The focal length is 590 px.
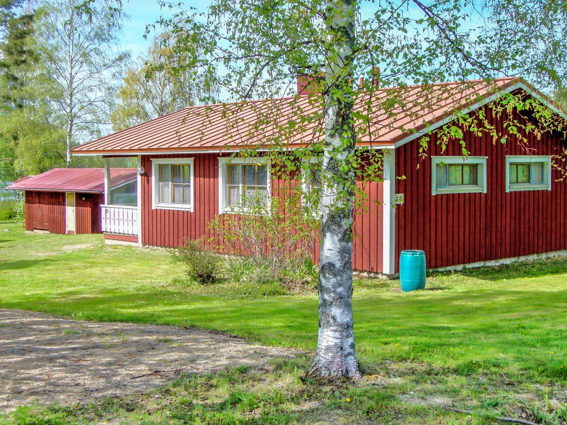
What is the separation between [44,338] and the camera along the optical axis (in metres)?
6.56

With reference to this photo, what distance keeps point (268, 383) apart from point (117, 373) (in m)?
1.42

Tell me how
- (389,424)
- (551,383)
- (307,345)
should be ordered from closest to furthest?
(389,424) < (551,383) < (307,345)

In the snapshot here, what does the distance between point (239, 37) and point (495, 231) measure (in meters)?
10.3

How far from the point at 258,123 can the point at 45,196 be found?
23.3 m

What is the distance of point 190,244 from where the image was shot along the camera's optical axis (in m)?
11.8

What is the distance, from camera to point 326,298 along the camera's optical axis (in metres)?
5.28

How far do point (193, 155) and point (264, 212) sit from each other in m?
5.20

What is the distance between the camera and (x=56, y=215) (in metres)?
26.2

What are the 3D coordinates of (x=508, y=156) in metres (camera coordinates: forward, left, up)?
(14.39, -5.51, 1.37)

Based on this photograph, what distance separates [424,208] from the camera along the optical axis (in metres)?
12.6

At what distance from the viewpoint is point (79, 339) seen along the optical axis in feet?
21.7

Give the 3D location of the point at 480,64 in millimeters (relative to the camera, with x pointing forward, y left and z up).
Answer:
(5785, -1939, 1459)

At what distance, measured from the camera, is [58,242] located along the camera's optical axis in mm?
21406

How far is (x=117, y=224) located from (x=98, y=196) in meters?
5.61

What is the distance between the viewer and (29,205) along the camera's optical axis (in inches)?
1097

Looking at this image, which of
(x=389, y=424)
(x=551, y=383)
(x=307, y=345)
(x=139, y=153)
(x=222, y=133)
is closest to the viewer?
(x=389, y=424)

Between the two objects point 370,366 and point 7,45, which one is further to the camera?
point 7,45

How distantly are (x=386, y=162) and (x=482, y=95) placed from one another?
603 cm

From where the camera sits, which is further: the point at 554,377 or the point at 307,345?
the point at 307,345

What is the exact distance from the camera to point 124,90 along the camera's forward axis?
124 ft

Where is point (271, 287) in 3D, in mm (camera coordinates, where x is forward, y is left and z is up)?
(10945, 225, -1392)

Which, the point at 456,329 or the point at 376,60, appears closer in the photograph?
the point at 376,60
